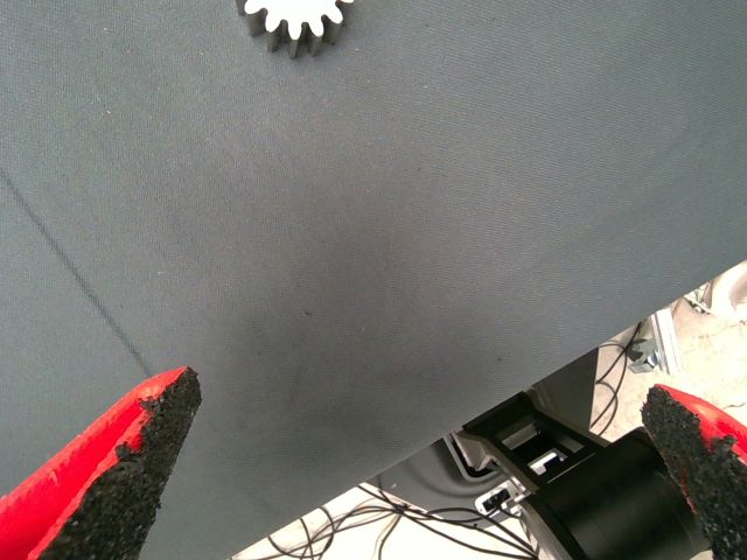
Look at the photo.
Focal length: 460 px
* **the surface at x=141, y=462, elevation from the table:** 121 mm
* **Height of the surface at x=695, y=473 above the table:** 137 mm
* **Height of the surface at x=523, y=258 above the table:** 0 mm
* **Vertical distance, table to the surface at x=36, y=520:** 131 mm
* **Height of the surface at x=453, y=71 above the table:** 0 mm
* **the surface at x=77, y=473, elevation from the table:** 125 mm
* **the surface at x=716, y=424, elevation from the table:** 137 mm
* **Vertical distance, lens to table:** 193 mm
